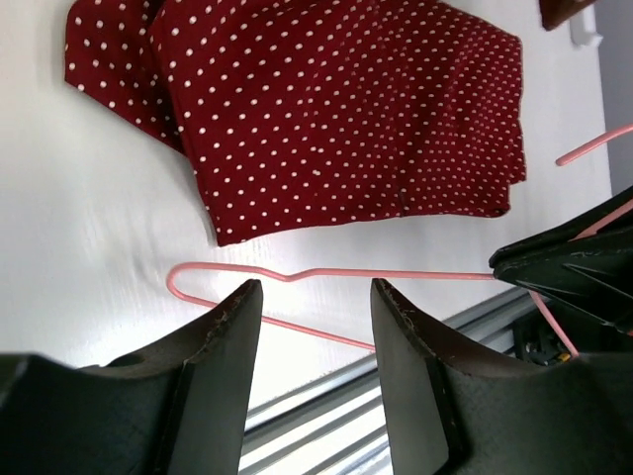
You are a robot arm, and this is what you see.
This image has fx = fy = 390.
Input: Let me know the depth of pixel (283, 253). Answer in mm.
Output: 303 mm
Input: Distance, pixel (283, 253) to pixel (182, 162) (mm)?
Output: 100 mm
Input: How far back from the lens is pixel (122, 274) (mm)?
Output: 239 mm
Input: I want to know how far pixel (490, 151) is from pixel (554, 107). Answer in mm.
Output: 203 mm
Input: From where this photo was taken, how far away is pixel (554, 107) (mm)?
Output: 541 mm
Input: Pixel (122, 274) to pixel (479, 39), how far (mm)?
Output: 407 mm
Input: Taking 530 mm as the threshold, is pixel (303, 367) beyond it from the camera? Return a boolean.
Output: False
